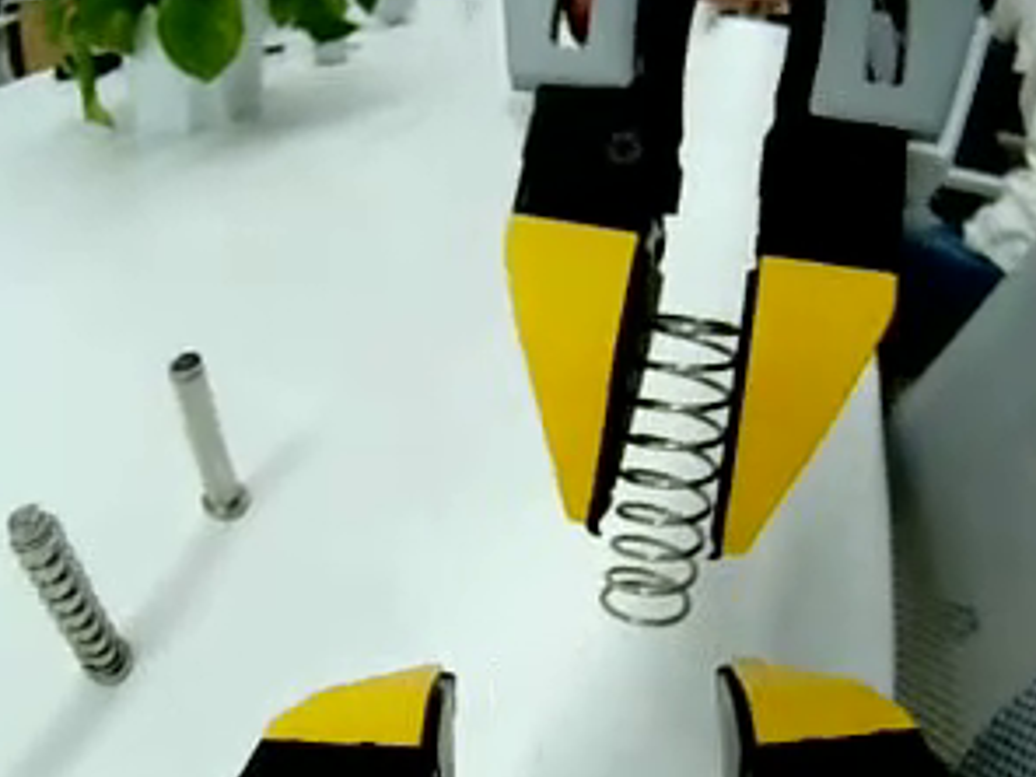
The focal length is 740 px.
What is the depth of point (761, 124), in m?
0.724
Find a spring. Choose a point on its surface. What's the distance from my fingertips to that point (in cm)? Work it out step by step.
Where the fingertips would meet: pixel (594, 673), depth: about 11.6 cm
Spring: pixel (677, 421), depth: about 11.9 cm
Forward = object depth - fingertip depth = 11.9 - 11.6 = 0.3 cm
Right of the fingertips: about 1.3 cm
Down from the fingertips: about -4.3 cm
Total distance = sqrt(forward^2 + right^2 + down^2) = sqrt(0.3^2 + 1.3^2 + (-4.3)^2) = 4.5 cm
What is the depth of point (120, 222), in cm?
43.3
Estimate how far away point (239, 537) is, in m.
0.221
